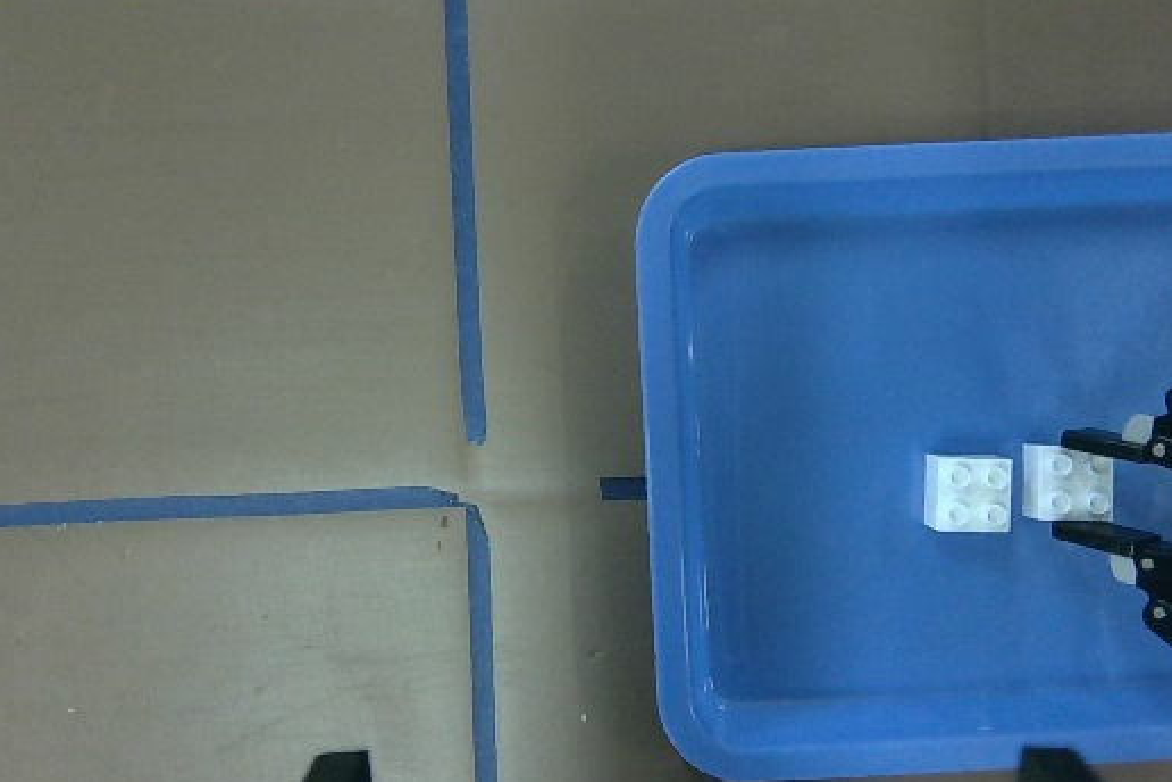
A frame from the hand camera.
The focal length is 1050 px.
| the block at (968, 485) camera range | 454 millimetres |
| required jaw opening for the block at (968, 485) | 36 millimetres |
